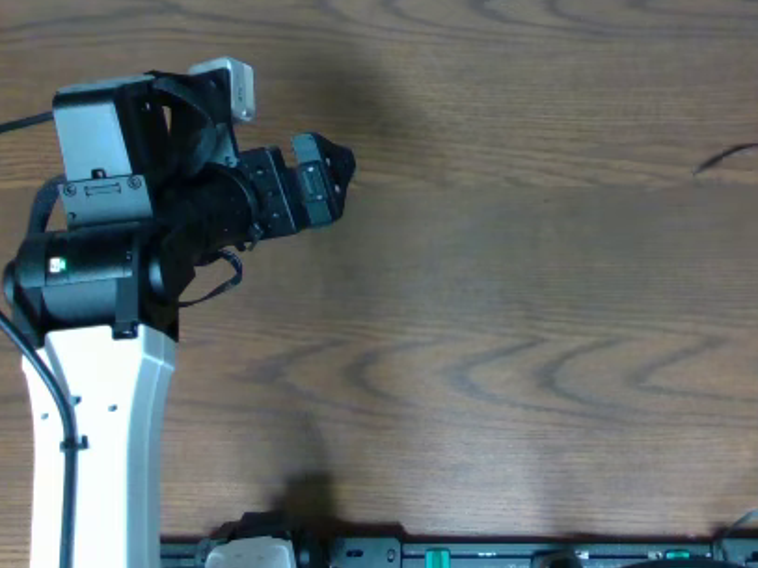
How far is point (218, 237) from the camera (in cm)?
57.0
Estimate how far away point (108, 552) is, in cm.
40.4
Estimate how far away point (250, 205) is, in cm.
59.5
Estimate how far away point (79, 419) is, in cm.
42.2
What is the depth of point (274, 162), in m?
0.588
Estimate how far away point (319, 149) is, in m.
0.603
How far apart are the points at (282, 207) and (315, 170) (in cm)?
3.5
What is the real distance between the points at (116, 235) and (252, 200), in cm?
14.7
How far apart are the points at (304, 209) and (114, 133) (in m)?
0.160
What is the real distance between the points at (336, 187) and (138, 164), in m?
0.168
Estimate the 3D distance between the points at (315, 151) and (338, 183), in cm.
5.0
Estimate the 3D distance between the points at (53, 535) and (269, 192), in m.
0.264
